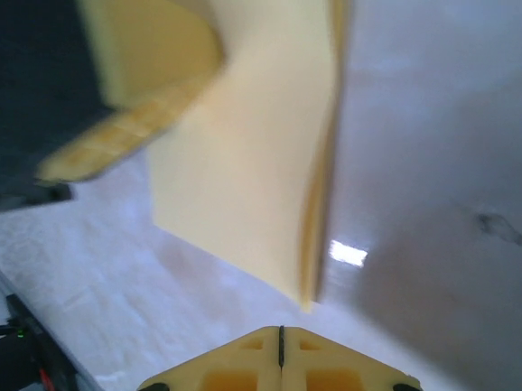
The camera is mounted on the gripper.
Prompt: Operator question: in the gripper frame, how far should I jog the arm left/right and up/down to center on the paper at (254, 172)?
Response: 0.9 centimeters left and 3.4 centimeters up

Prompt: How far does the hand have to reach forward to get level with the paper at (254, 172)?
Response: 4.1 centimeters

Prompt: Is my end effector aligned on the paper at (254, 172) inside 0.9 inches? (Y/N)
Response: N

